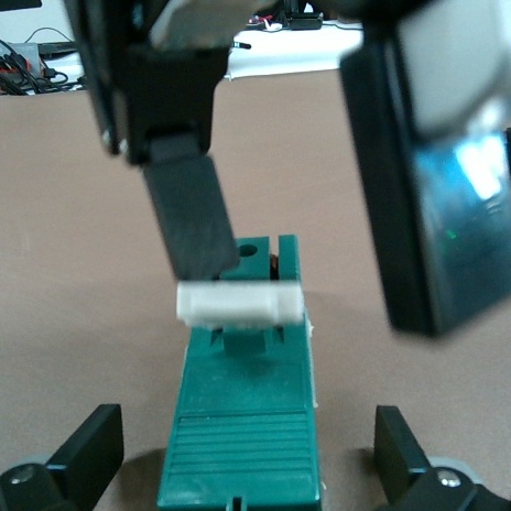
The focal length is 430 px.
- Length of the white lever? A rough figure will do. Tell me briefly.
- The longest side of the white lever is approximately 4 centimeters.
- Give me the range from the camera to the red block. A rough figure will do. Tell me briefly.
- This photo doesn't show any red block.
